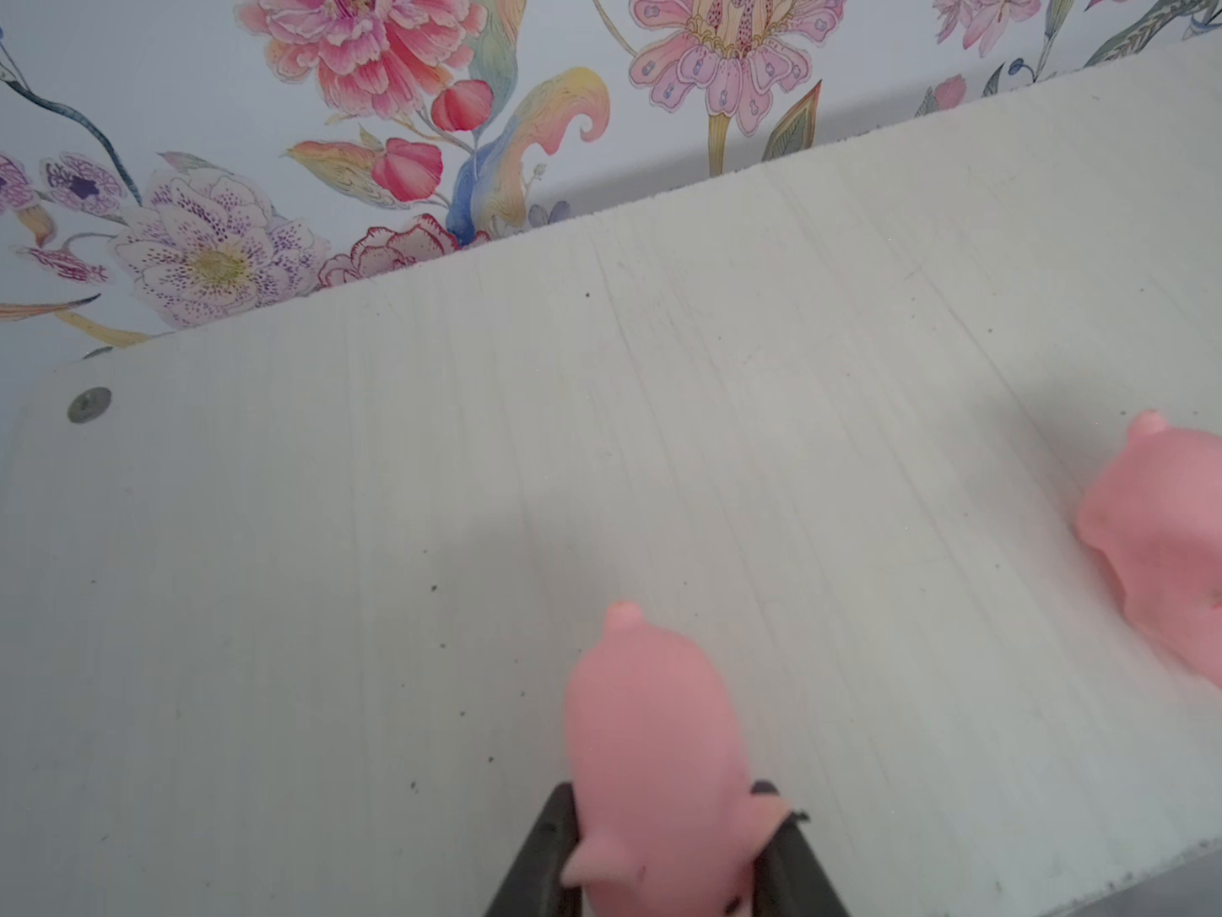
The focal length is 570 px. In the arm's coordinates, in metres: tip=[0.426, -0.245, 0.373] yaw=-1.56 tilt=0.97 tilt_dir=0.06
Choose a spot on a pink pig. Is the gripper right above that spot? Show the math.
Pink pig: at (654, 771)
Going straight down, the gripper lands at: (661, 821)
Gap right in the image ≈ 0.000 m
Gap up in the image ≈ 0.006 m
Image right, in the arm's axes = (cos(yaw), sin(yaw)) = (cos(-1.56), sin(-1.56)) = (0.011, -1.000)
Image up, in the arm's axes = (-sin(yaw), cos(yaw)) = (1.000, 0.011)
Move = gap right * image right + gap up * image up = 0.000 * (0.011, -1.000) + 0.006 * (1.000, 0.011) = (0.006, 0.000) m
Target = tip + move = (0.426, -0.245) + (0.006, 0.000) = (0.432, -0.245) m
Length of the move = sqrt(0.006^2 + 0.000^2) = 0.006 m
Lined up (within 0.02 m)? 0.006 < 0.02, so yes
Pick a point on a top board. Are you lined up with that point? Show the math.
Top board: at (390, 526)
Going straight down, the gripper lands at: (661, 821)
Gap right in the image ≈ -0.068 m
Gap up in the image ≈ 0.062 m
Image right, in the arm's axes = (cos(yaw), sin(yaw)) = (cos(-1.56), sin(-1.56)) = (0.011, -1.000)
Image up, in the arm's axes = (-sin(yaw), cos(yaw)) = (1.000, 0.011)
Move = gap right * image right + gap up * image up = -0.068 * (0.011, -1.000) + 0.062 * (1.000, 0.011) = (0.061, 0.069) m
Target = tip + move = (0.426, -0.245) + (0.061, 0.069) = (0.487, -0.176) m
Length of the move = sqrt(0.061^2 + 0.069^2) = 0.092 m
Lined up (within 0.02 m)? 0.092 >= 0.02, so no
